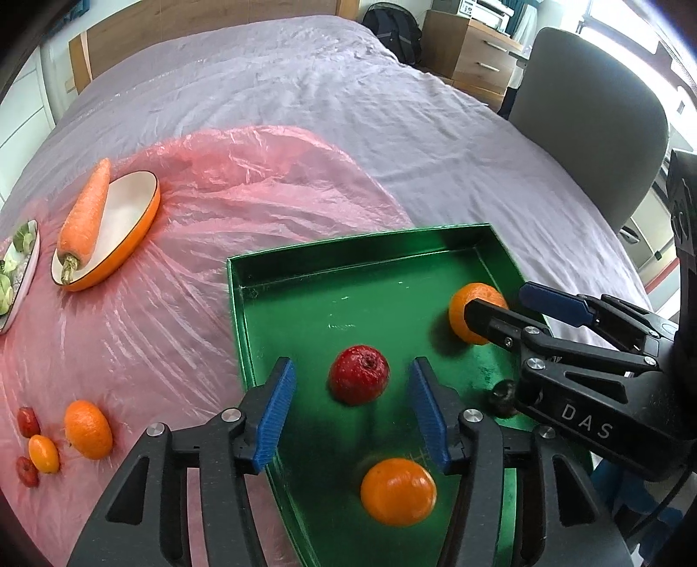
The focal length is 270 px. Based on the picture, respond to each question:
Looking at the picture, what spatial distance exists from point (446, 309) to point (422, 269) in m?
0.039

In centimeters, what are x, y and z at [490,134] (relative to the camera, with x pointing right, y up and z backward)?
(26.7, 30.2, -38.9)

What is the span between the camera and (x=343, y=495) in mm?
126

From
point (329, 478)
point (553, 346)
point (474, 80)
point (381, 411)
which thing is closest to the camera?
point (553, 346)

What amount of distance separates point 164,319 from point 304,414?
0.399 ft

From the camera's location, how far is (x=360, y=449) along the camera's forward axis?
0.467 ft

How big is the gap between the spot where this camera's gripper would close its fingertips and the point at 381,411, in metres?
0.050

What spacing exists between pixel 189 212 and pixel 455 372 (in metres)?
0.267

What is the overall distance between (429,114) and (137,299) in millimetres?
514

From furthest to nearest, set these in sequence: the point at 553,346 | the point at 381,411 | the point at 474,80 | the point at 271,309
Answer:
1. the point at 474,80
2. the point at 271,309
3. the point at 381,411
4. the point at 553,346

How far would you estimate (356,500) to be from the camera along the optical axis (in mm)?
126

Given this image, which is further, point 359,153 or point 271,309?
point 359,153

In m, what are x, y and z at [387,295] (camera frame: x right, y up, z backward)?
(0.028, -0.001, -0.197)

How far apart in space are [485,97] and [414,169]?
151.6 centimetres

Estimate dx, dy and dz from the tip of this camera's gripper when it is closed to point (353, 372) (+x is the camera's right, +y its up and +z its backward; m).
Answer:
(0.002, -0.006, -0.004)

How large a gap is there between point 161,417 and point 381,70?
85.6 centimetres

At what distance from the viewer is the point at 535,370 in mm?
72

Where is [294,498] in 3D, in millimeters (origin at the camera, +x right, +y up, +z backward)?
(-33, -120, -121)

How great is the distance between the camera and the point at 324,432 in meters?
0.145

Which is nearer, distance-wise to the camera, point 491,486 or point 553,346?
point 491,486

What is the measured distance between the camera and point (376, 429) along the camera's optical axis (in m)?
0.149

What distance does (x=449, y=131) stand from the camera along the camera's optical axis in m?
0.363

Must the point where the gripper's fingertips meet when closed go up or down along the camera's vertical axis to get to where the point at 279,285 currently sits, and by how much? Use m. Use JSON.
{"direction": "up", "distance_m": 0.041}

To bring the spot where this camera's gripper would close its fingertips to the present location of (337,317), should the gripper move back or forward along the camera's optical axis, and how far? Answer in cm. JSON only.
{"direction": "forward", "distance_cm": 5.3}

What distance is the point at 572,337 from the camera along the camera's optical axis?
0.193 meters

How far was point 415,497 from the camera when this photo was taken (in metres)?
0.102

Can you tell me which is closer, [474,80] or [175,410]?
[175,410]
